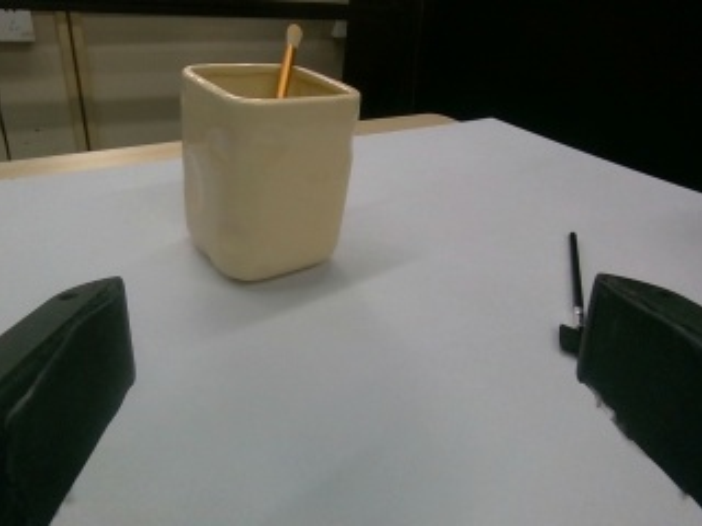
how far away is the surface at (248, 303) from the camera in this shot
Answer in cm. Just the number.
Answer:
26.4
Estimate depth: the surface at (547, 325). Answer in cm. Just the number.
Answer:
29.2
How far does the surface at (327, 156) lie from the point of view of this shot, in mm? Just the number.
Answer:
257
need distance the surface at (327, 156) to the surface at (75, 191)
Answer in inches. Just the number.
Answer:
8.5
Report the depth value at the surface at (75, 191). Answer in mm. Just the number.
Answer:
343
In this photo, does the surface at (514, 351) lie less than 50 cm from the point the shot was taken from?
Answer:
yep
